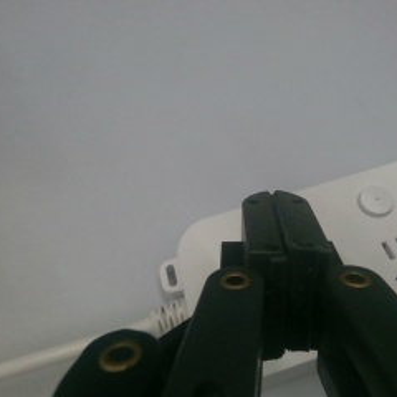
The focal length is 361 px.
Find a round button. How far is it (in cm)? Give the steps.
Pixel: (377, 201)
Edge pixels: (358, 201), (392, 201)
Apparent size = 392 - 358 = 34 px
Physical size ≈ 1.5 cm
Distance from the camera = focal length · physical size / apparent size = 361 · 1.5 / 34 = 15.9 cm
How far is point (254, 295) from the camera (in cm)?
6.5
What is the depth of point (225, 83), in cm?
25.2
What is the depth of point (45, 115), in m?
0.25
